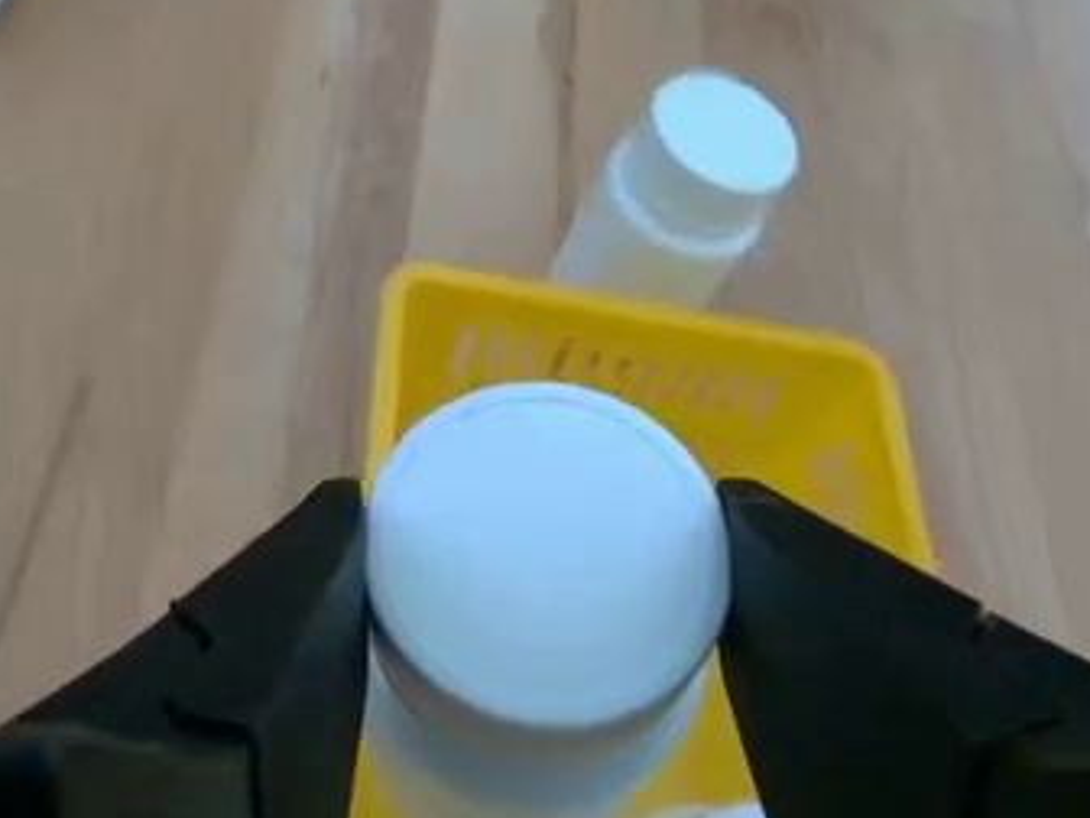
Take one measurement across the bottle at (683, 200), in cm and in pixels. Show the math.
True span ≈ 4.0 cm
Edges: (610, 160), (758, 241)
Span in the image = √((758 − 610)² + (241 − 160)²) = 169 px
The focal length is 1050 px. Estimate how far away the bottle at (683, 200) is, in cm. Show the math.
Depth = focal length × true span / span in the image = 1050 × 4.0 / 169 = 24.9 cm
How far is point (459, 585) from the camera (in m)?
0.095
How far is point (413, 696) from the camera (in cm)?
9.6
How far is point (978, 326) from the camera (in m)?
0.325
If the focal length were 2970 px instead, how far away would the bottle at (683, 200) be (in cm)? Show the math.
Depth = focal length × true span / span in the image = 2970 × 4.0 / 169 = 70.3 cm
